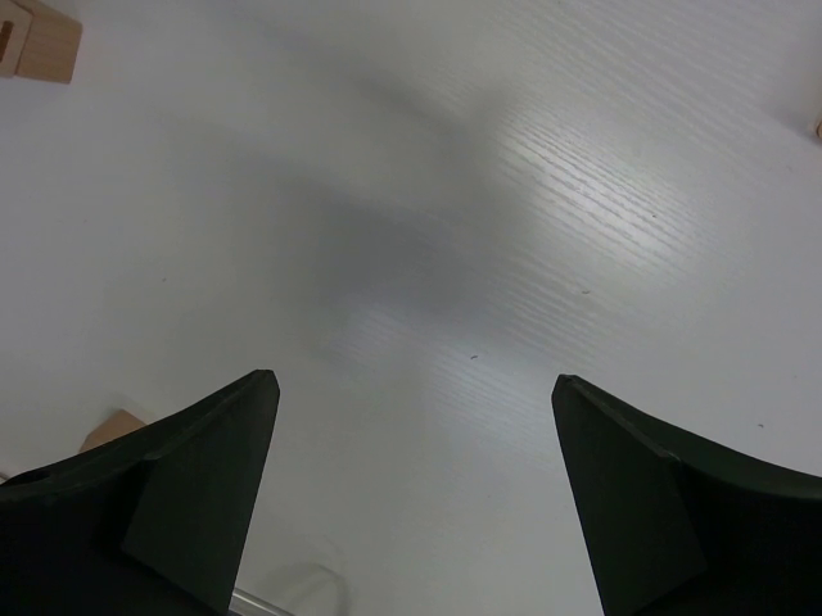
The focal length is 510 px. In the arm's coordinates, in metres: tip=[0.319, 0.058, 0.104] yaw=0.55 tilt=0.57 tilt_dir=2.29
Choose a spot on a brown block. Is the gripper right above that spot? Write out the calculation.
Brown block: pixel (53, 44)
Where the gripper would land: (437, 288)
Offset right in the picture: about -0.178 m
Offset up in the picture: about 0.117 m
Picture right, in the arm's axes = (cos(yaw), sin(yaw)) = (cos(0.55), sin(0.55)) = (0.853, 0.523)
Picture up, in the arm's axes = (-sin(yaw), cos(yaw)) = (-0.523, 0.853)
Move = offset right * picture right + offset up * picture up = -0.178 * (0.853, 0.523) + 0.117 * (-0.523, 0.853) = (-0.213, 0.007) m
New position = tip + move = (0.319, 0.058) + (-0.213, 0.007) = (0.106, 0.065) m
Length of the move = sqrt((-0.213)^2 + 0.007^2) = 0.213 m
Lined up (within 0.02 m)? 0.213 >= 0.02, so no
